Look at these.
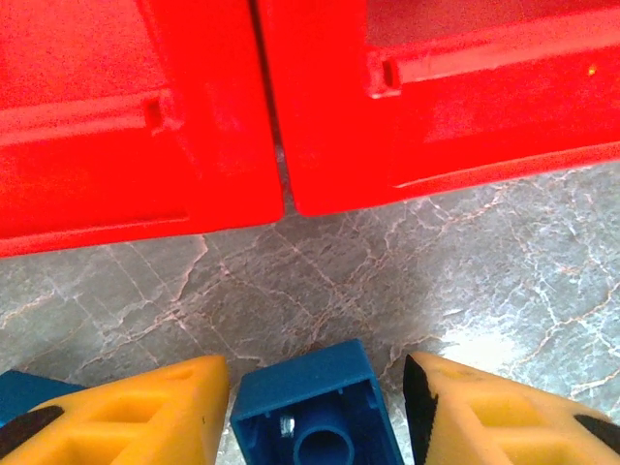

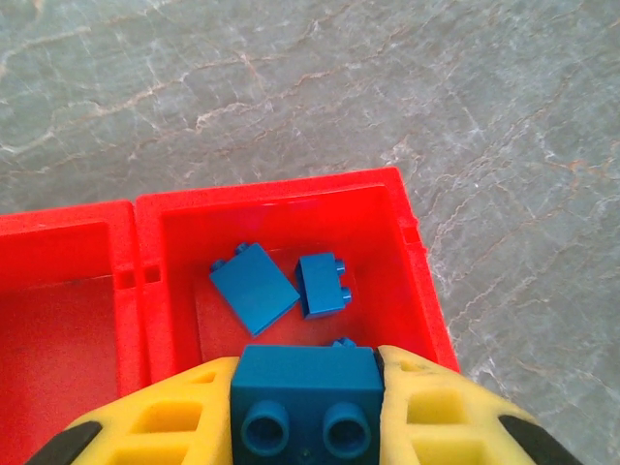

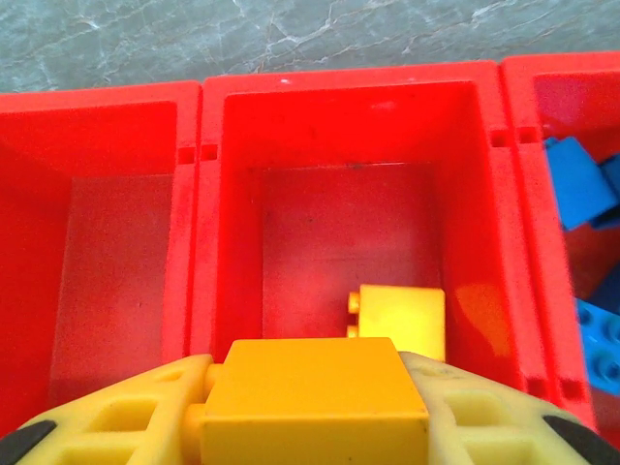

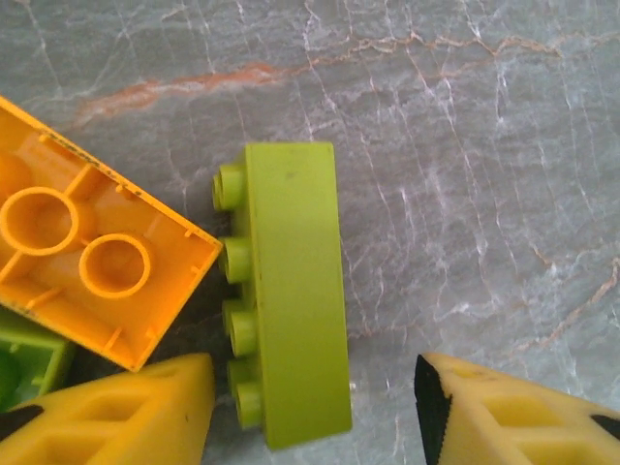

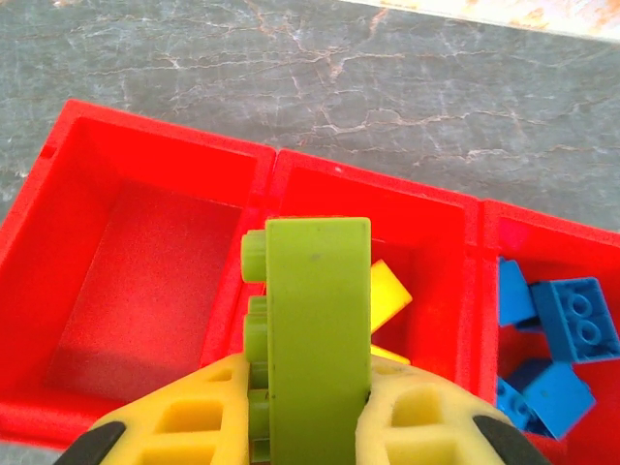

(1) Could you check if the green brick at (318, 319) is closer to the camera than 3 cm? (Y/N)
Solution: N.
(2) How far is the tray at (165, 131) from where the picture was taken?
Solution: 21.2 cm.
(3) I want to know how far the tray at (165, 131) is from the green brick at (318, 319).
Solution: 17.4 cm.
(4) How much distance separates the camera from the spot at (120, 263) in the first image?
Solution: 9.8 cm.
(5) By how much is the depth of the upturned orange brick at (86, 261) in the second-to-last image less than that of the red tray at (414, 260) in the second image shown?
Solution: 9.3 cm.
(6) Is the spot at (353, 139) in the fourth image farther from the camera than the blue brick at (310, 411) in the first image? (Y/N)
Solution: Y.
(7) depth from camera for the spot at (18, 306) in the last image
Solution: 19.5 cm.
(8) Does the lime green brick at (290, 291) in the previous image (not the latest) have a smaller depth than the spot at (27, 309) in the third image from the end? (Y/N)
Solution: Y.
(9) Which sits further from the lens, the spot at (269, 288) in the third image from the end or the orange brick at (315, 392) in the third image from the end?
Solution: The spot at (269, 288) in the third image from the end.
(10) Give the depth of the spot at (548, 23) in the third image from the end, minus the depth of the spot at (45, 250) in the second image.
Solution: 7.5 cm.
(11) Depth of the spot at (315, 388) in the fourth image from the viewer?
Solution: 8.0 cm.
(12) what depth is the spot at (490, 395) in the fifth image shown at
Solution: 18.2 cm.
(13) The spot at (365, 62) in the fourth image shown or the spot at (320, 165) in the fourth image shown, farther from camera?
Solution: The spot at (365, 62) in the fourth image shown.
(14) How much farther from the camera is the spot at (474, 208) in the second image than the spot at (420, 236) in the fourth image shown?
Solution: 14.6 cm.
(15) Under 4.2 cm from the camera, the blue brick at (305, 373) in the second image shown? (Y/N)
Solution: N.
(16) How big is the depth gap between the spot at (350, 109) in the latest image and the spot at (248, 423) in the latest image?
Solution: 25.2 cm.
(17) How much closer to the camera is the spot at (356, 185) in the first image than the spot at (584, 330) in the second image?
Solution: 19.4 cm.
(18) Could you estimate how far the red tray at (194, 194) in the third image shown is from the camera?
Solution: 14.7 cm.
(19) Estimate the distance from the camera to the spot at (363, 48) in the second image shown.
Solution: 30.3 cm.
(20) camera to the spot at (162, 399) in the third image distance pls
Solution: 7.1 cm.
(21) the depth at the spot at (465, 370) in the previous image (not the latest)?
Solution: 8.0 cm.
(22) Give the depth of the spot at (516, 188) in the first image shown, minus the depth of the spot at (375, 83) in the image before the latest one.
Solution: -2.2 cm.
